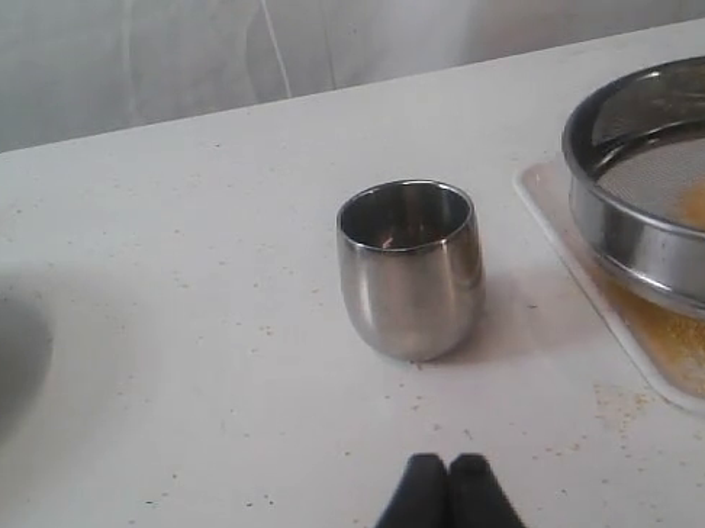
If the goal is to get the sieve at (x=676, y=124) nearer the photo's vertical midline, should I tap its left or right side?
right
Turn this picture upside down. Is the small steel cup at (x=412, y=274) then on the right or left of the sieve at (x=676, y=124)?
right
